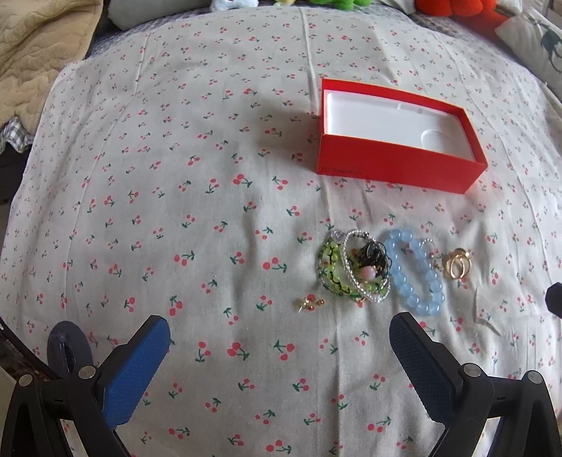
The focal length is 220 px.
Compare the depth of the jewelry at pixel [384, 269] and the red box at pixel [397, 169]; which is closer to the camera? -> The jewelry.
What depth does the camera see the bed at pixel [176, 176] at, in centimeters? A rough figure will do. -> 25 centimeters.
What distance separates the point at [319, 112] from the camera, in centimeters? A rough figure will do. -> 29 centimeters.
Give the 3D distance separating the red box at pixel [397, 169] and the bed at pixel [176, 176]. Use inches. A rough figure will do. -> 9 inches.
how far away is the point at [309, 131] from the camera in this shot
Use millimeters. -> 278 millimeters.
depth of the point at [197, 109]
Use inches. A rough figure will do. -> 12 inches.
